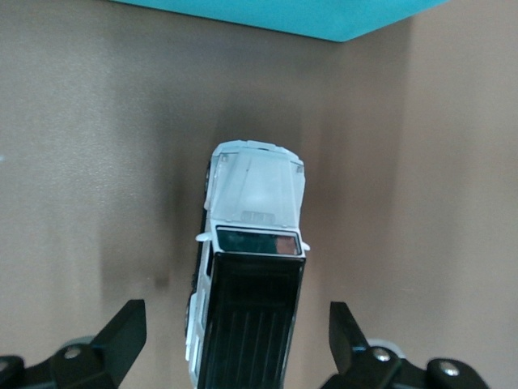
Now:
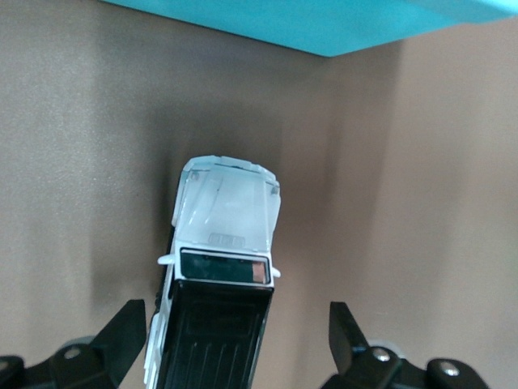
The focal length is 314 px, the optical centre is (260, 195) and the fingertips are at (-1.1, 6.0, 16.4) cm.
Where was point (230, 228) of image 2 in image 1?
[260, 205]
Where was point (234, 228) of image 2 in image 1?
[264, 205]
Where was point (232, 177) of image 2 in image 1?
[260, 158]
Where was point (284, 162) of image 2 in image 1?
[304, 151]
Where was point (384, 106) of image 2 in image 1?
[397, 87]
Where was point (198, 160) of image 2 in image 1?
[226, 145]
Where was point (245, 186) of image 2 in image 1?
[272, 166]
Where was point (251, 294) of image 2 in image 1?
[284, 264]
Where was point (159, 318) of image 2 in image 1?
[197, 294]
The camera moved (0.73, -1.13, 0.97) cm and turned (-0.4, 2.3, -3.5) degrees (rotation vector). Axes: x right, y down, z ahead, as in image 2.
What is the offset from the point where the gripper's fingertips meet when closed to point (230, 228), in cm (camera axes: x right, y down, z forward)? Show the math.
Match in image 1: (260, 205)
Lens distortion: small
With the camera's turn undone = (260, 205) rotated by (0.4, -2.3, 3.5) degrees = (247, 202)
Disparity in y = 202 - 228 = -26 px
Pixels from centre = 202 - 195 = 7 px
Depth = (focal length * move down - pixels from centre * move ahead) / disparity = (314 * (-1.13) - 7 * 0.97) / (-26) = (-354.82 - 6.79) / (-26) = -361.61 / (-26) = 13.9 cm
Right of the camera = (x - centre x) * depth / focal length = (230 - 260) * 13.9 / 314 = -1.3 cm
Down from the camera = (y - centre y) * depth / focal length = (228 - 195) * 13.9 / 314 = 1.5 cm
Offset = (right, down, depth) - fingertips = (-1.3, 1.5, 13.9) - (-1.1, 6.0, 16.4) = (-0.2, -4.5, -2.5) cm
If I closed now, would that point be between the fingertips? no
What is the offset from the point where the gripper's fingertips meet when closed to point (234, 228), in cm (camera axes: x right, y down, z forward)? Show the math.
Match in image 1: (264, 205)
Lens distortion: small
With the camera's turn undone = (264, 205) rotated by (0.4, -2.3, 3.5) degrees = (251, 203)
Disparity in y = 203 - 228 = -25 px
Pixels from centre = 203 - 195 = 8 px
Depth = (focal length * move down - pixels from centre * move ahead) / disparity = (314 * (-1.13) - 8 * 0.97) / (-25) = (-354.82 - 7.76) / (-25) = -362.58 / (-25) = 14.5 cm
Right of the camera = (x - centre x) * depth / focal length = (234 - 260) * 14.5 / 314 = -1.2 cm
Down from the camera = (y - centre y) * depth / focal length = (228 - 195) * 14.5 / 314 = 1.5 cm
Offset = (right, down, depth) - fingertips = (-1.2, 1.5, 14.5) - (-1.1, 6.0, 16.4) = (-0.1, -4.5, -1.9) cm
If I closed now, would that point be between the fingertips? no
